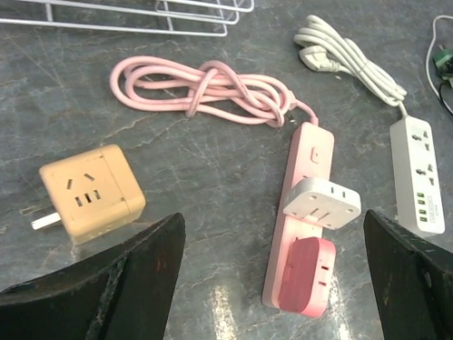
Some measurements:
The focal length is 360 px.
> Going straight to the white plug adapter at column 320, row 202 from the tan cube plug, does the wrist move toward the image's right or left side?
Right
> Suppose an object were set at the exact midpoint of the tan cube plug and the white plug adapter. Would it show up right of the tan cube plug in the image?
Yes
